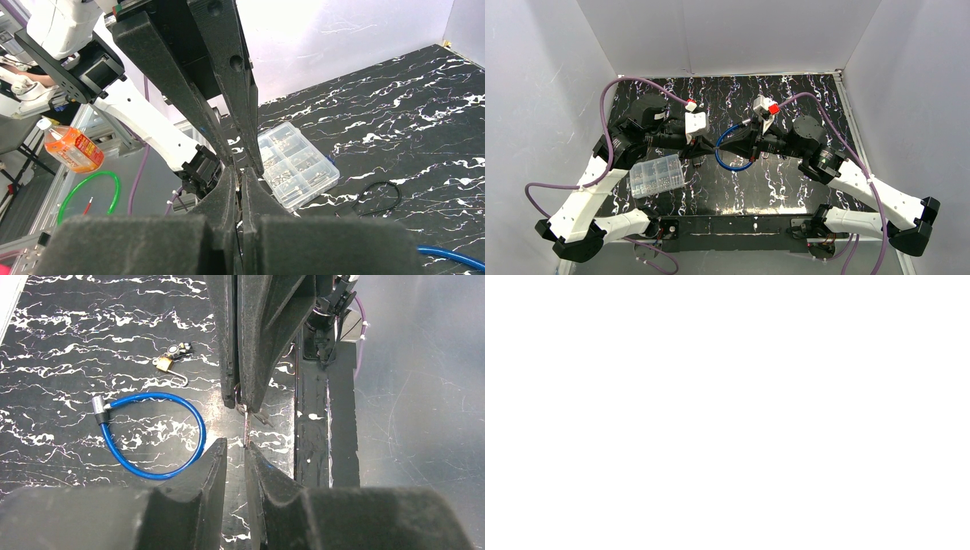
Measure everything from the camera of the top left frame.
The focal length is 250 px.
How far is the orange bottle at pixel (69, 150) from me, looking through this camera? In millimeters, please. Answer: 706
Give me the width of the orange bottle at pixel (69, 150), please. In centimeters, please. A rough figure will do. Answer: 11
